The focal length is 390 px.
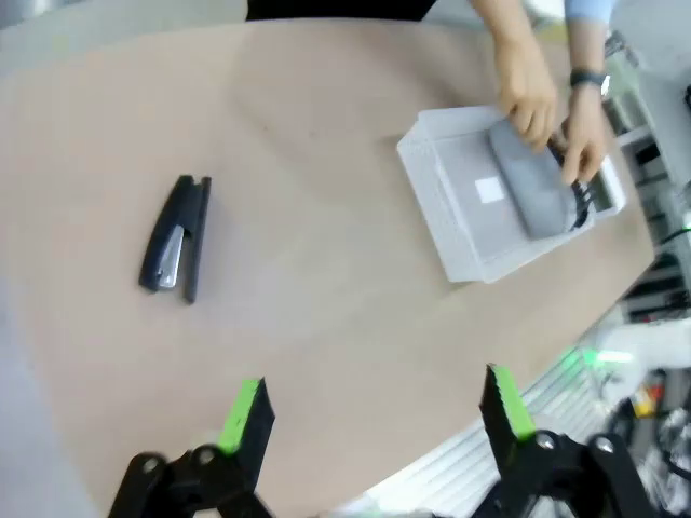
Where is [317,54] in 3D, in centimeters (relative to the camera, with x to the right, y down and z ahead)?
(-3.7, -28.2, 47.3)

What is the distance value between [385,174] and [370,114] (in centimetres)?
8.6

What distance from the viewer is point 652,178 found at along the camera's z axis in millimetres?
1442

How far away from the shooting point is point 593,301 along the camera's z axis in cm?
61.6

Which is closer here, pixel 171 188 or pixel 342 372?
pixel 171 188

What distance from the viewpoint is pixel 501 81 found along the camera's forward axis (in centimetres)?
42.6

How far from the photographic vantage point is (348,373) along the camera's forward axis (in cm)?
41.3

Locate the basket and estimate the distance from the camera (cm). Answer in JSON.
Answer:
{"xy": [432, 190], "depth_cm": 45.4}

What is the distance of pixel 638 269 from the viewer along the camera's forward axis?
72.1cm

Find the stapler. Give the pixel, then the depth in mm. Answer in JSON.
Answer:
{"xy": [176, 237], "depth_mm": 343}

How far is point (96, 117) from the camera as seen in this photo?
346 millimetres

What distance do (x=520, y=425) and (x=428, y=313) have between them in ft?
1.203

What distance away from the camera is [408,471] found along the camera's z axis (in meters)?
0.568

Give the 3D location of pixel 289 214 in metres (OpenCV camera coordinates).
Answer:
(-0.060, -0.055, 0.418)

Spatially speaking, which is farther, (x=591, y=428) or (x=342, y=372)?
(x=591, y=428)

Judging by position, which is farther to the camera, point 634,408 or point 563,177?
point 634,408

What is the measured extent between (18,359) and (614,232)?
0.993m

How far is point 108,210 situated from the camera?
34.1 cm

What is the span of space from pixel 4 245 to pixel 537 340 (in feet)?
2.267
